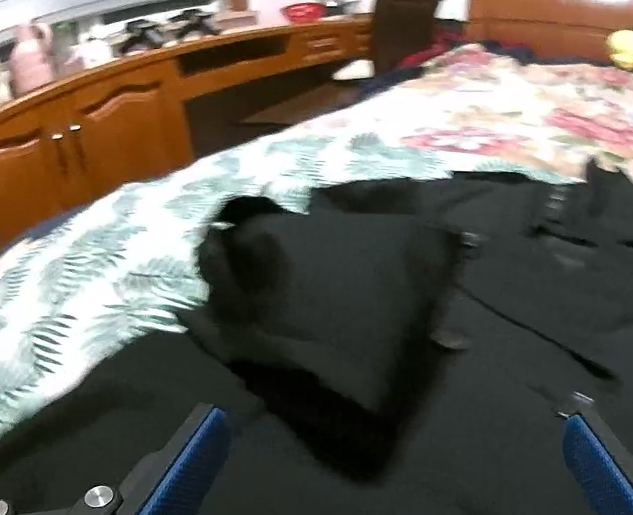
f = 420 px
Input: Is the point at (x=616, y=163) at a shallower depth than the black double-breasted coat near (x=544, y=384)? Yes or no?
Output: no
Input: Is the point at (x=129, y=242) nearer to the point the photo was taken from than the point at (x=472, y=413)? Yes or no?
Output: no
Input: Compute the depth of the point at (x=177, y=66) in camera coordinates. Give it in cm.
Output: 115.8 cm
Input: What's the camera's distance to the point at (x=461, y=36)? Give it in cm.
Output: 157.4 cm
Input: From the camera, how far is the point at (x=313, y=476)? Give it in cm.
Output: 17.8 cm
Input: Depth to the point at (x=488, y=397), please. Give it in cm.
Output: 20.9 cm
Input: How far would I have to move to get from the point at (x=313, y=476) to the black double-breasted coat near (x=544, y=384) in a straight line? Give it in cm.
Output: 14.1 cm
